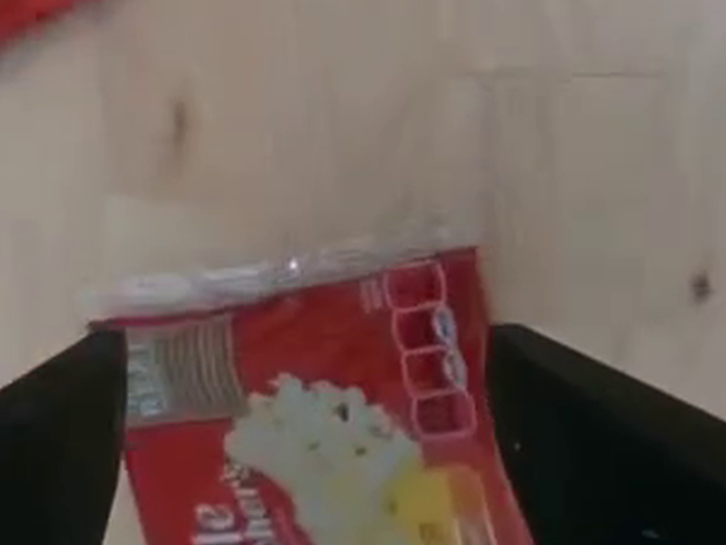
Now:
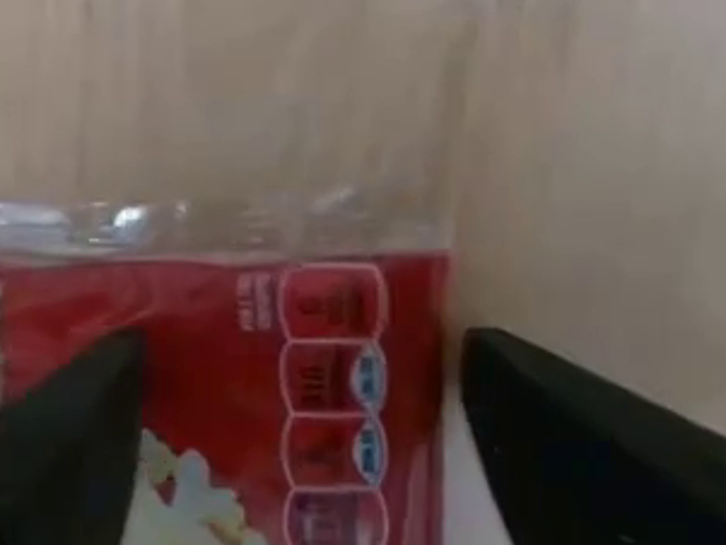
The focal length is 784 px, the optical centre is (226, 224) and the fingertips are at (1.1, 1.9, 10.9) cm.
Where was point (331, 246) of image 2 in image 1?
[408, 256]
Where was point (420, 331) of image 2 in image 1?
[470, 293]
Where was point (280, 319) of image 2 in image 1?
[387, 300]
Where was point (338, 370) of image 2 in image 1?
[426, 323]
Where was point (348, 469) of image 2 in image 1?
[444, 380]
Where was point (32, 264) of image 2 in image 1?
[246, 300]
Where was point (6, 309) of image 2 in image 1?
[235, 327]
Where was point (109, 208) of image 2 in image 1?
[284, 261]
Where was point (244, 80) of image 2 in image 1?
[365, 172]
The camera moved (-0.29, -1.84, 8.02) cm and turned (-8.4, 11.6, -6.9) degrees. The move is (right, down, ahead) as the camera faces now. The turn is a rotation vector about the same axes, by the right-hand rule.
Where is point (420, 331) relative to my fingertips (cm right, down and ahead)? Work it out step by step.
In image 1: (470, 293)
Lens distortion: small
With the camera's turn undone = (470, 293) rotated by (8.4, -11.6, 6.9) degrees = (301, 196)
Shift in y = 196 - 331 = -135 px
Pixels from centre = 196 - 224 = -28 px
Depth = (focal length * move down - pixels from centre * move ahead) / shift = (784 * (-1.84) - (-28) * 8.02) / (-135) = (-1442.56 - (-224.56)) / (-135) = -1218 / (-135) = 9.0 cm
Right of the camera = (x - centre x) * depth / focal length = (420 - 226) * 9.0 / 784 = 2.2 cm
Down from the camera = (y - centre y) * depth / focal length = (331 - 224) * 9.0 / 784 = 1.2 cm
From the fingertips = (right, down, depth) - fingertips = (2.2, 1.2, 9.0) - (1.1, 1.9, 10.9) = (1.1, -0.7, -1.9) cm
Between the fingers? maybe
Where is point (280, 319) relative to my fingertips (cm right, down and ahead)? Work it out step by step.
In image 1: (387, 300)
Lens distortion: small
With the camera's turn undone = (387, 300) rotated by (8.4, -11.6, 6.9) degrees = (223, 193)
Shift in y = 193 - 319 = -126 px
Pixels from centre = 193 - 224 = -31 px
Depth = (focal length * move down - pixels from centre * move ahead) / shift = (784 * (-1.84) - (-31) * 8.02) / (-126) = (-1442.56 - (-248.62)) / (-126) = -1193.94 / (-126) = 9.5 cm
Right of the camera = (x - centre x) * depth / focal length = (280 - 226) * 9.5 / 784 = 0.7 cm
Down from the camera = (y - centre y) * depth / focal length = (319 - 224) * 9.5 / 784 = 1.2 cm
From the fingertips = (right, down, depth) - fingertips = (0.7, 1.2, 9.5) - (1.1, 1.9, 10.9) = (-0.4, -0.7, -1.4) cm
Between the fingers? maybe
